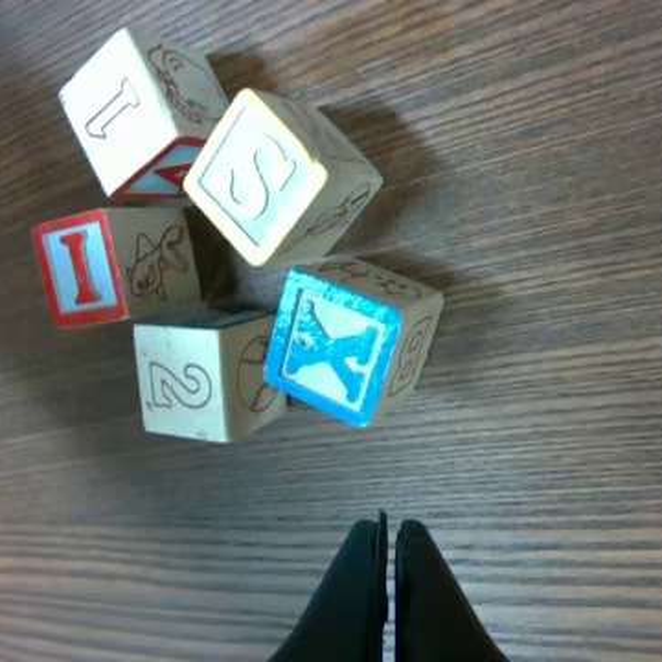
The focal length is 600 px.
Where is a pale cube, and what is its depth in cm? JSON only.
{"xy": [129, 100], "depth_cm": 14.4}
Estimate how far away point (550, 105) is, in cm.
13.5
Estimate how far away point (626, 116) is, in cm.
12.9
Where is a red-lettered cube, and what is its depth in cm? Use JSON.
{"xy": [85, 267], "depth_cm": 16.0}
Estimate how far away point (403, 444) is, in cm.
16.6
